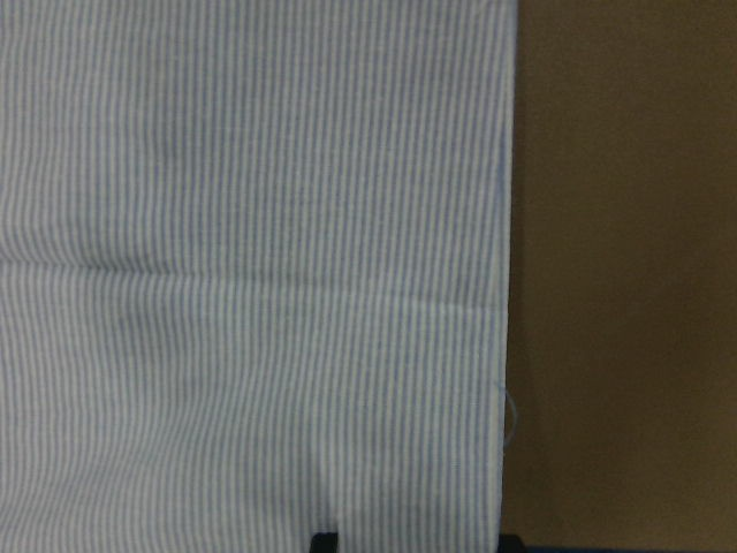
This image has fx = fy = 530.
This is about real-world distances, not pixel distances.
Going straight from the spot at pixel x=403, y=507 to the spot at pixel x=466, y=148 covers 10.1 cm.
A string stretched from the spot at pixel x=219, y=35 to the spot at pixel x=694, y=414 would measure 17.0 cm.
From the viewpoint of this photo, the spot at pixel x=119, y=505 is 15.6 cm away.
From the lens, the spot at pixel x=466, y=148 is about 14.4 cm away.
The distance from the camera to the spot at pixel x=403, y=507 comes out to 15.0 cm.
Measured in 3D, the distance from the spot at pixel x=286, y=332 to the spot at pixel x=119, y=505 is 7.2 cm.
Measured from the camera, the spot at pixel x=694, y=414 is 15.1 cm away.
